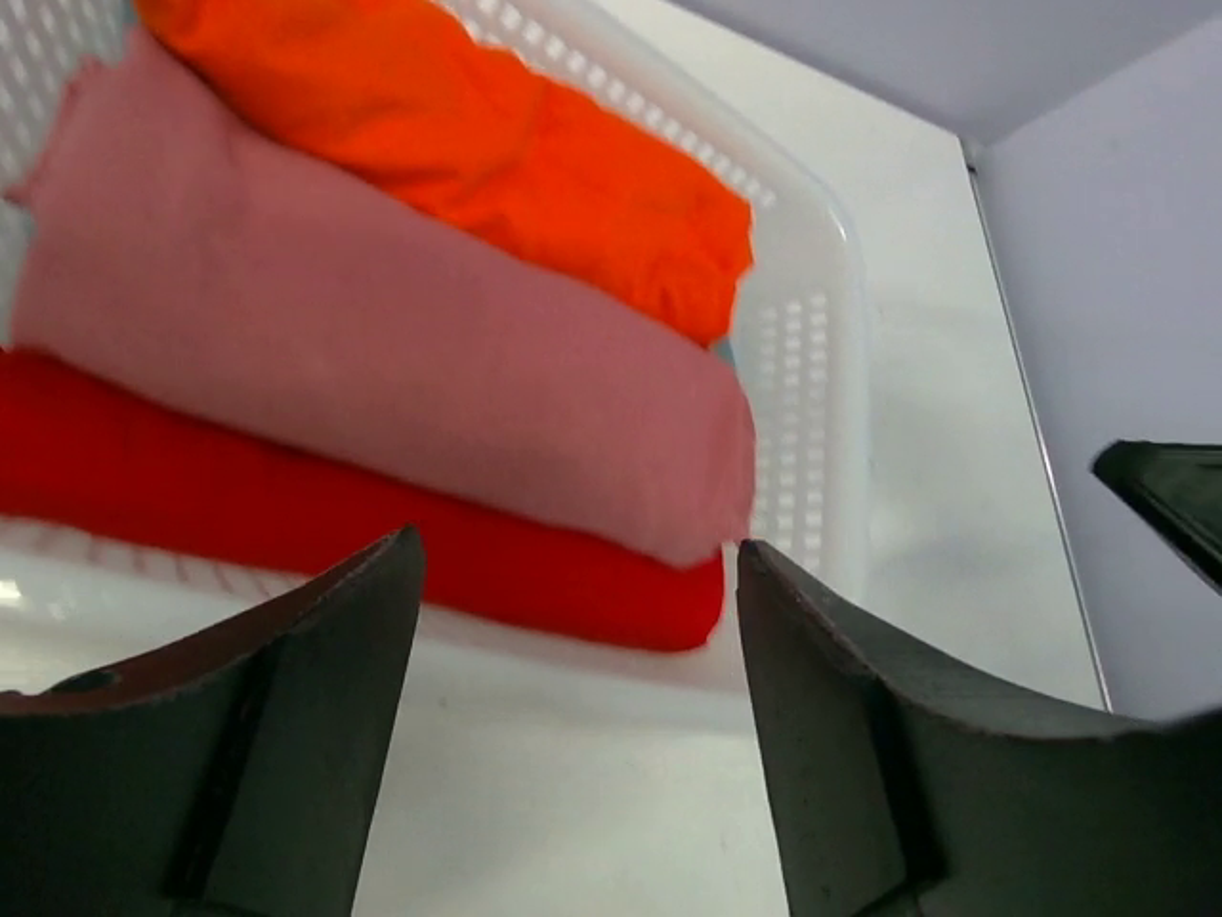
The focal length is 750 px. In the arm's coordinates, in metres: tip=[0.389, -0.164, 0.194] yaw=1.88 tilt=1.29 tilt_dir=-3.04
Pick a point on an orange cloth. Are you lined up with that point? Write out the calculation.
Orange cloth: at (379, 86)
Where the gripper would land, going straight down: (321, 632)
Gap right in the image ≈ -0.036 m, after correcting for the viewing angle (in raw pixels, the point is right of the landing spot)
Gap up in the image ≈ 0.161 m
Image right, in the arm's axes = (cos(yaw), sin(yaw)) = (cos(1.88), sin(1.88)) = (-0.304, 0.953)
Image up, in the arm's axes = (-sin(yaw), cos(yaw)) = (-0.953, -0.304)
Move = gap right × image right + gap up × image up = -0.036 × (-0.304, 0.953) + 0.161 × (-0.953, -0.304) = (-0.142, -0.083) m
Goal = tip + move = (0.389, -0.164) + (-0.142, -0.083) = (0.247, -0.247) m
Length of the move = √((-0.142)² + (-0.083)²) = 0.164 m
Lined up (within 0.02 m)? 0.164 ≥ 0.02, so no
